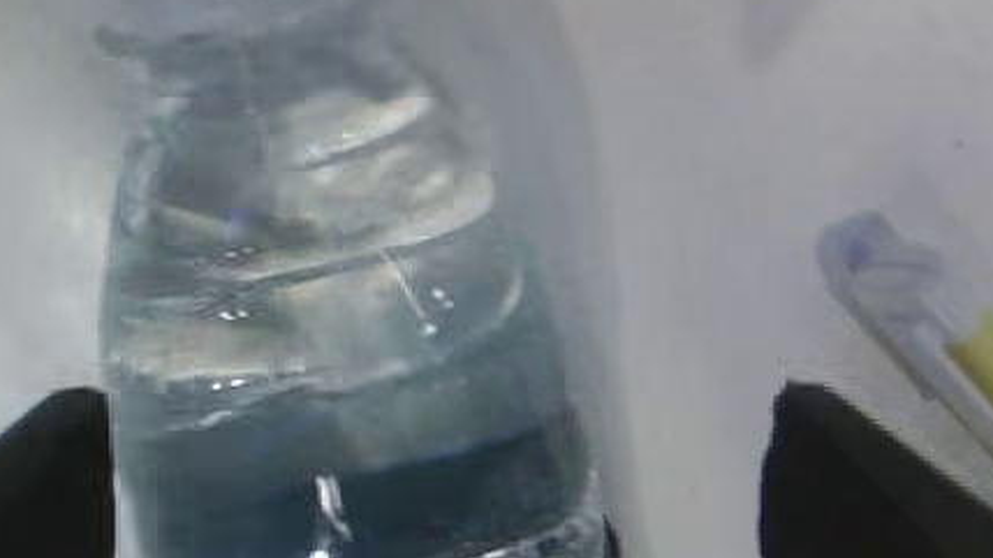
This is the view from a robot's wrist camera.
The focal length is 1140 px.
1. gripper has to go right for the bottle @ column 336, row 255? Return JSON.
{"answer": false}
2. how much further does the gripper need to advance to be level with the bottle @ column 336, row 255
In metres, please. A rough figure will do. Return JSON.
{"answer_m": 0.03}
